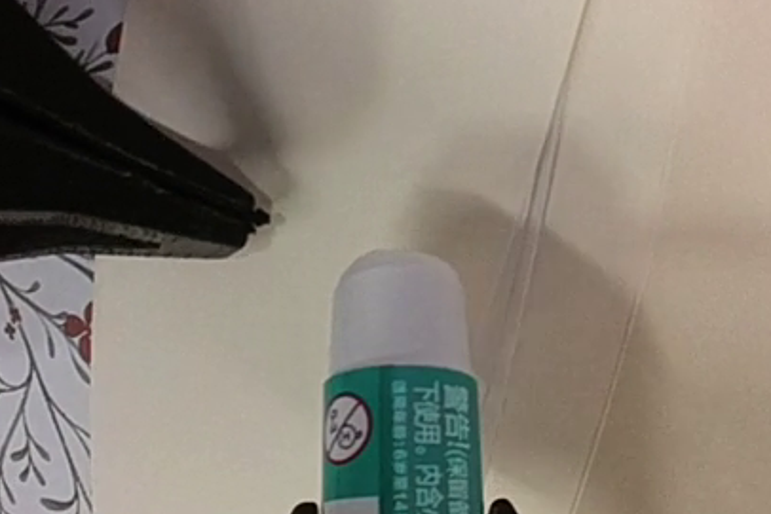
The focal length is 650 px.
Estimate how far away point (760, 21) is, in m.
0.103
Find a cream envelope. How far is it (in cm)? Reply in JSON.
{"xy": [534, 44], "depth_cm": 11.1}
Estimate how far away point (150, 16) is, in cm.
12.3
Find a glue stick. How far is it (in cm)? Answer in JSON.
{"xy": [403, 509], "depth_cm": 7.7}
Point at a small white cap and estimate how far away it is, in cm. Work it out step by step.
Pixel: (399, 300)
Endpoints: (333, 312), (464, 312)
Span in the image = 464 - 333 = 131 px
Physical span ≈ 2.0 cm
Depth = focal length · physical span / span in the image = 650 · 2.0 / 131 = 9.9 cm
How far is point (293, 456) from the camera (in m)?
0.126
